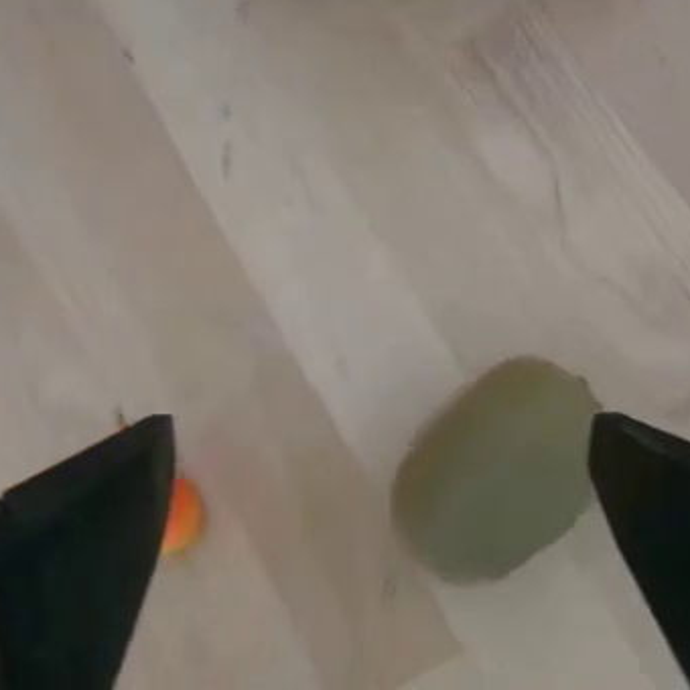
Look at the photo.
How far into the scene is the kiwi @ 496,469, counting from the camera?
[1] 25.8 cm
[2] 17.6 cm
2
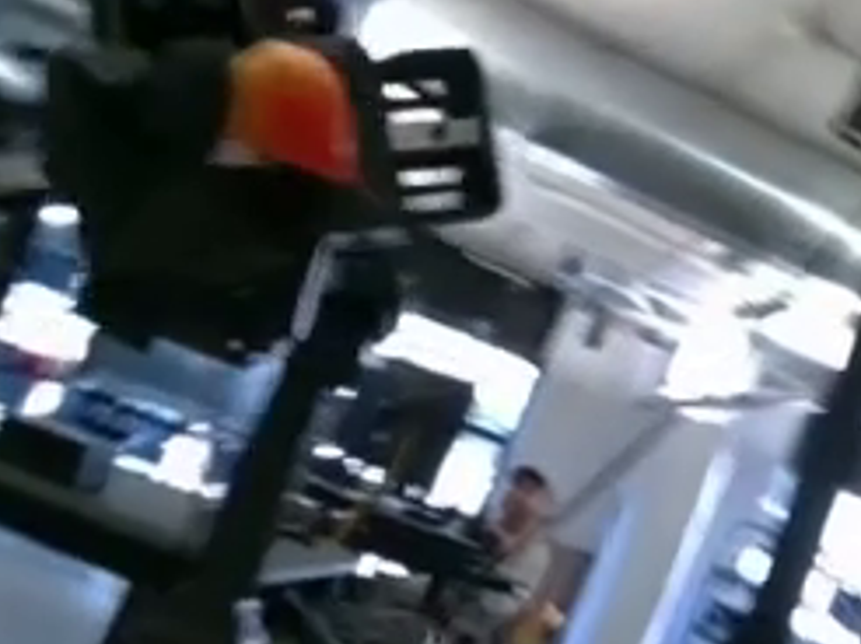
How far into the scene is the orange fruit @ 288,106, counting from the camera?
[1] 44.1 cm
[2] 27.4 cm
2
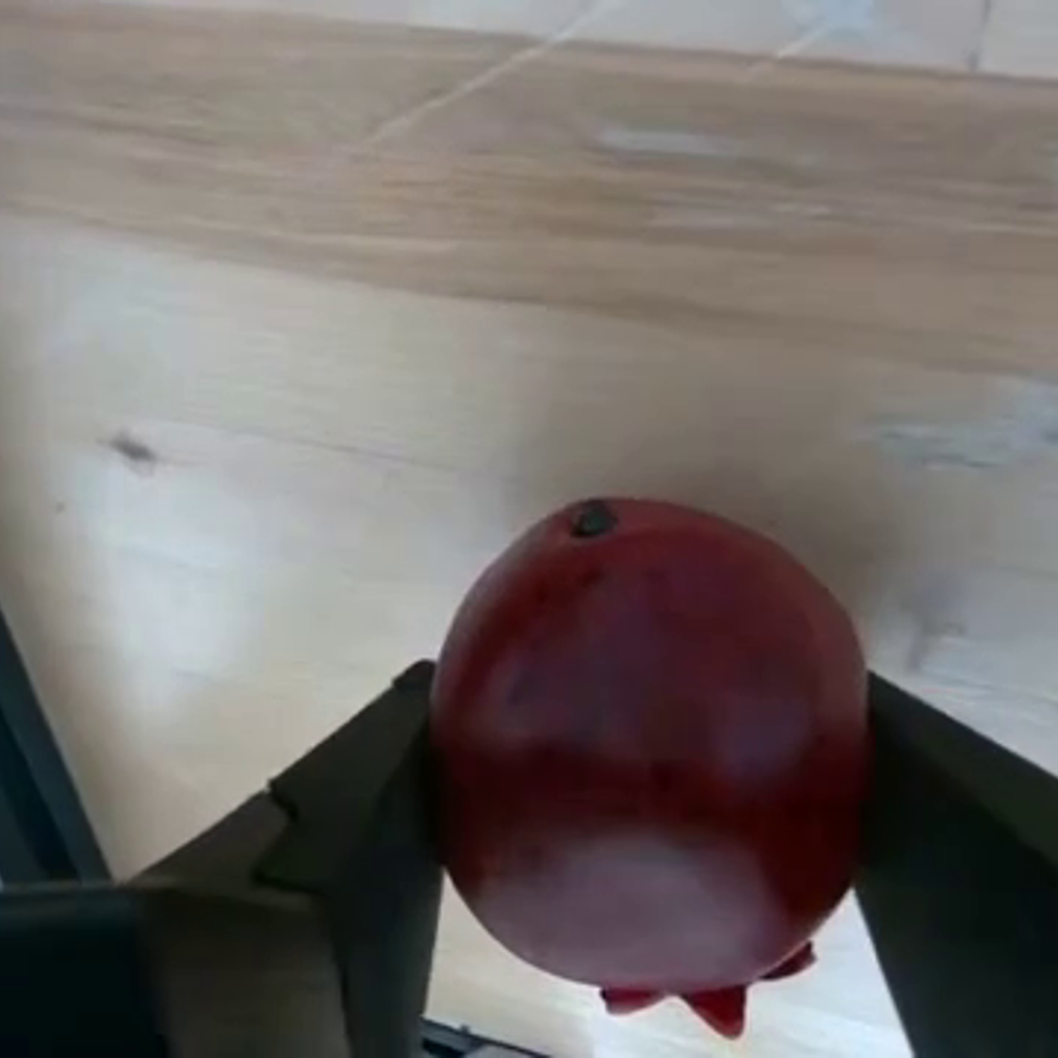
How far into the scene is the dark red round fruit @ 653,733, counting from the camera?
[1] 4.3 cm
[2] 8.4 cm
2
